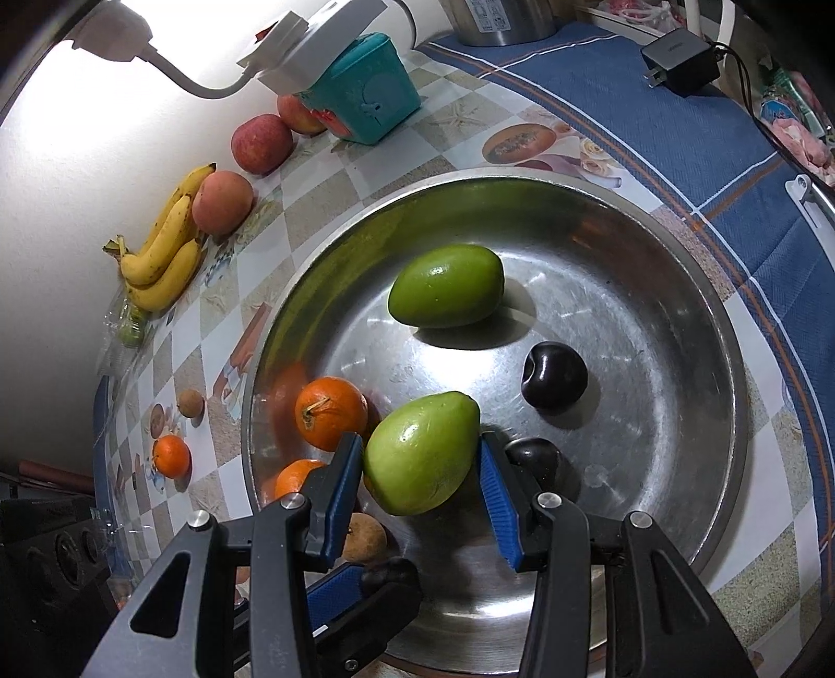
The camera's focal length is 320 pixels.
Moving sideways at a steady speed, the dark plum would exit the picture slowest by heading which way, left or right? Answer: left
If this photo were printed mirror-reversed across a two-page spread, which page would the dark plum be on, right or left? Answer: left
